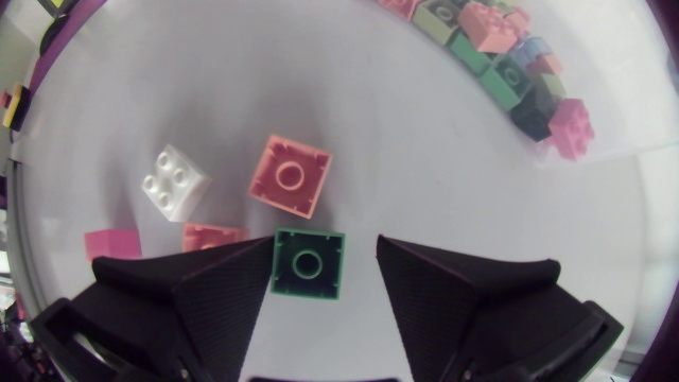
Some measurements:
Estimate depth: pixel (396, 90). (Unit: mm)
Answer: About 144 millimetres.
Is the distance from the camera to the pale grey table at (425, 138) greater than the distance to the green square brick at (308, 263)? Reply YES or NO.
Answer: YES.
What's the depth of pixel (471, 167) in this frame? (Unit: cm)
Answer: About 13.6 centimetres.
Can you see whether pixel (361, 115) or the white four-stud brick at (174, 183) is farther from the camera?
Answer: Pixel (361, 115).
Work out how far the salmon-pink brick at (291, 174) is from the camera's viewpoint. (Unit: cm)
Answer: About 11.5 centimetres.
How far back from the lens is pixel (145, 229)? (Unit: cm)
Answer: About 12.3 centimetres.
